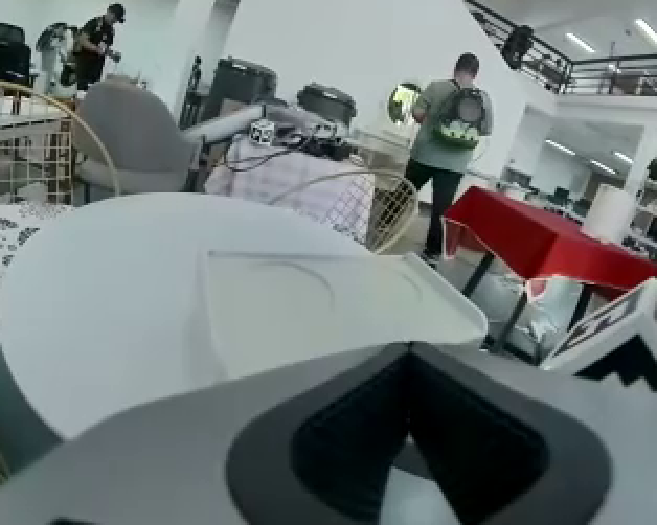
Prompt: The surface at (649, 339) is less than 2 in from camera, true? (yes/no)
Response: no

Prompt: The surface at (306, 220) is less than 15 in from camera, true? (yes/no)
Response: no

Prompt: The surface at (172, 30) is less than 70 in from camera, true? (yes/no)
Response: no

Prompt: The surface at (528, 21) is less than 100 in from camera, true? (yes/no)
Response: no

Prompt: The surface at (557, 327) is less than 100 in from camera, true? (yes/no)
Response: yes

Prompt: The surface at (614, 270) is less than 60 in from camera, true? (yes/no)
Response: yes

